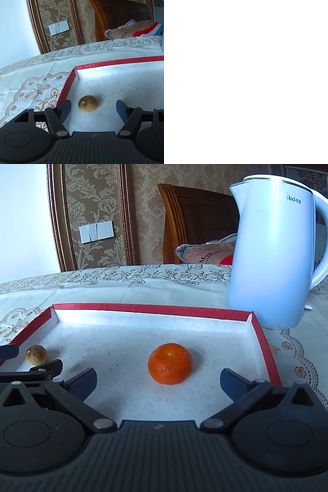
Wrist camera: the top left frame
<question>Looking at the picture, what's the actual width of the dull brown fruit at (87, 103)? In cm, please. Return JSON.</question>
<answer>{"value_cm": 3.1}</answer>
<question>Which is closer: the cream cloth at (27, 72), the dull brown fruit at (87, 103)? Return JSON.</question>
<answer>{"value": "dull brown fruit"}</answer>
